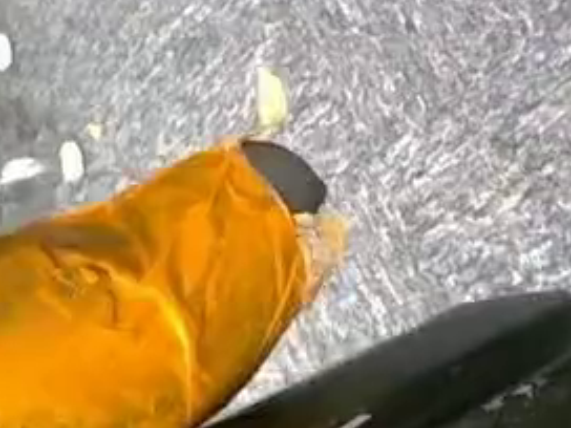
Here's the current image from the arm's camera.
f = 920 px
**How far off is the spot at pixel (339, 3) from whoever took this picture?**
0.769 m

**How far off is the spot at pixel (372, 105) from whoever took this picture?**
0.763 m

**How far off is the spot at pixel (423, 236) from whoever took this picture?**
0.750 m

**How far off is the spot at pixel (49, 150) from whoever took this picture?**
1.075 m

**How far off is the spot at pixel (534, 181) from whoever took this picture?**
0.679 m

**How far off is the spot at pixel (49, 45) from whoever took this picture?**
1.051 m

